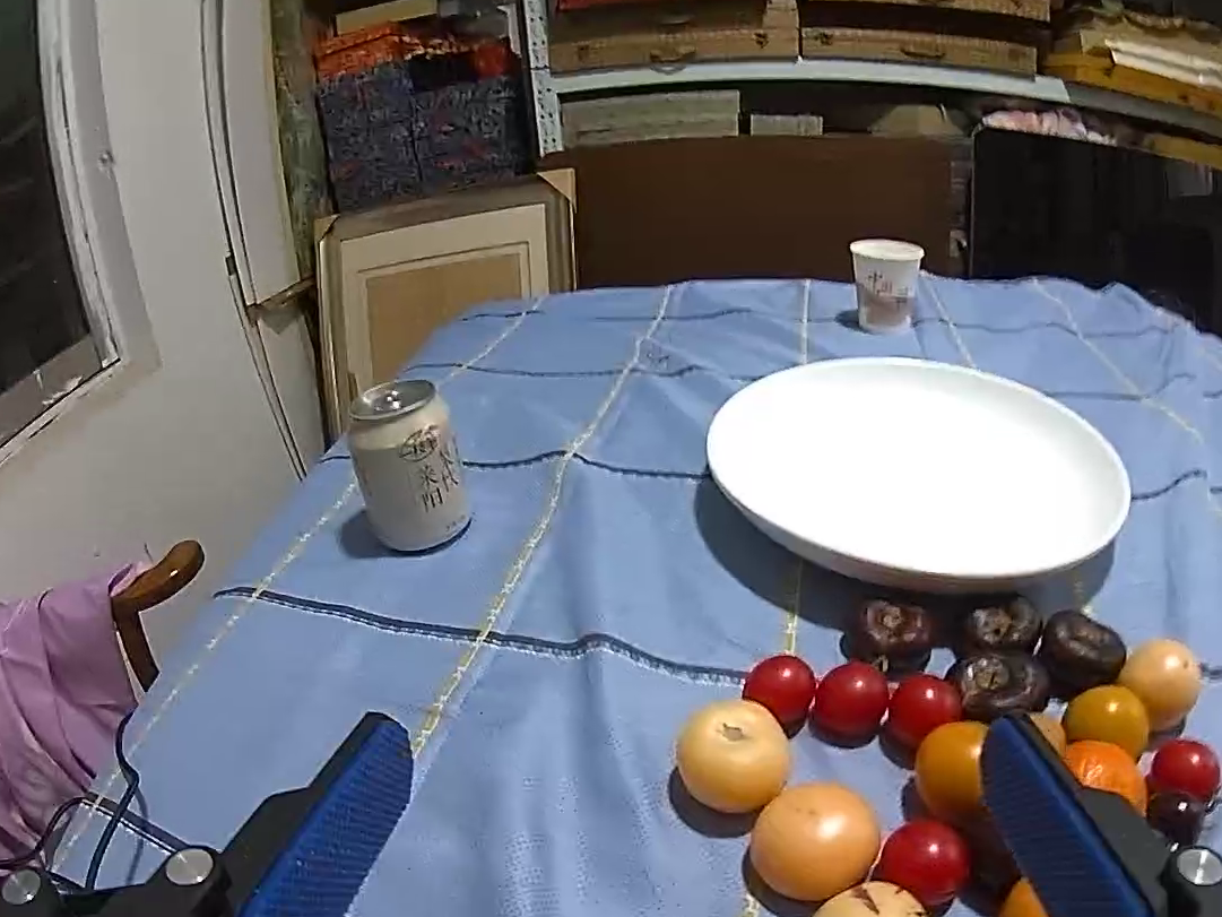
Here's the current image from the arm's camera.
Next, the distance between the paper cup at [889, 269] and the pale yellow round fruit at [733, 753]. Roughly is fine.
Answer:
roughly 0.53 meters
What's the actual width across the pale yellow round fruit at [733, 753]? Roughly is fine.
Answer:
roughly 0.04 meters
